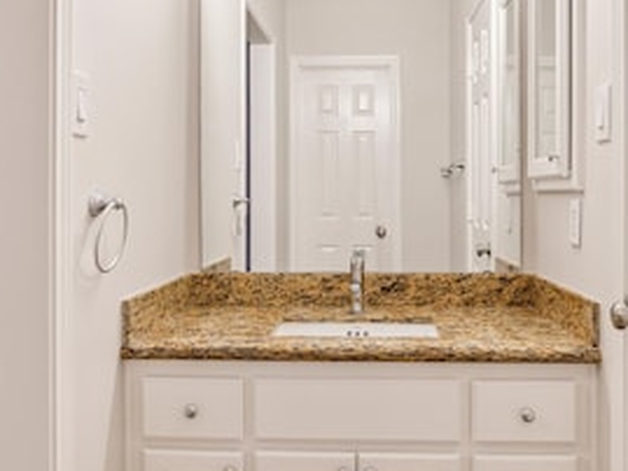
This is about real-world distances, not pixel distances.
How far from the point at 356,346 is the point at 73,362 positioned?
63 centimetres

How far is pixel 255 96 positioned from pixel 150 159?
532 mm

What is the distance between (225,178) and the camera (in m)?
2.50

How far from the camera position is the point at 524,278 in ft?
7.85

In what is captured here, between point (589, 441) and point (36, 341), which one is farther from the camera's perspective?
point (589, 441)

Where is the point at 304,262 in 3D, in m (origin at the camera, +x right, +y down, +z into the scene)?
(-0.03, 0.08, 2.49)

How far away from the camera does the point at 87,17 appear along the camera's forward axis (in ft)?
5.35

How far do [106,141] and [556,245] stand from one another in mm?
1175

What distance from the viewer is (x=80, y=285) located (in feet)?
5.36

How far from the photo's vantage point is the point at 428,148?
2.47 m

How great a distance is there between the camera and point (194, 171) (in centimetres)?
250

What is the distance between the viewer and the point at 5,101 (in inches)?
58.2

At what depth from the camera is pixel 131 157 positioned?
76.2 inches

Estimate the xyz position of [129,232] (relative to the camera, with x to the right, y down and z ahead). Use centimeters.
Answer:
(-43, -1, 192)

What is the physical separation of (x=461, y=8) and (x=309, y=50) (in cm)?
48

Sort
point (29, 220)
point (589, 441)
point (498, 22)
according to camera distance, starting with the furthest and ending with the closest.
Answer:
point (498, 22), point (589, 441), point (29, 220)

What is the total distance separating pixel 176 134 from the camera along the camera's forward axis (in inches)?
92.2

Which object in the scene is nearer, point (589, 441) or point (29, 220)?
point (29, 220)

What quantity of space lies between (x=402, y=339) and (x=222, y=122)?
3.11 feet

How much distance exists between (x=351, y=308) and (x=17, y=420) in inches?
43.9

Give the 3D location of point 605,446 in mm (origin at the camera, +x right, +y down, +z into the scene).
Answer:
(642, 463, 1788)

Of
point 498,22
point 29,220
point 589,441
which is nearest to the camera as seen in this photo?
point 29,220

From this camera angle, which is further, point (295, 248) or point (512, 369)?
point (295, 248)
